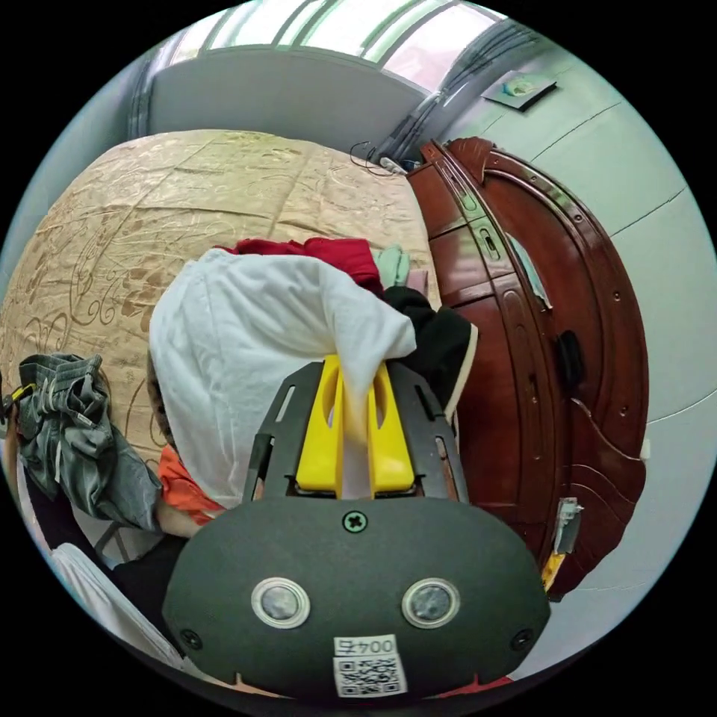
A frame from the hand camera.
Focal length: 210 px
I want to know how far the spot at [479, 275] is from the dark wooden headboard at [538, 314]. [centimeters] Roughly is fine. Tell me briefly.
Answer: Approximately 28cm.
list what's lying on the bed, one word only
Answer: Clothes
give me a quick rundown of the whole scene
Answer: A gripper with yellow fingers is holding a white cloth item over a bed with a beige patterned cover. More clothes in red, black, grey and orange are around it. There's a glossy reddish-brown wooden headboard on the right and a window with curtains at the top.
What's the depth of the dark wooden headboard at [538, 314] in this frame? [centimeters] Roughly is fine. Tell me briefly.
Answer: Estimated at 48cm.
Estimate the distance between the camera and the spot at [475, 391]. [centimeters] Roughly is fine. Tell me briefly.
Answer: Roughly 59cm.
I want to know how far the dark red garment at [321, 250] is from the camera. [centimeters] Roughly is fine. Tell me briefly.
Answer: 46cm, roughly.
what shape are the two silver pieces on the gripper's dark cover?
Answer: They're both round.
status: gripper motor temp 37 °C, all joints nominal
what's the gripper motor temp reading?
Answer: 37 °C
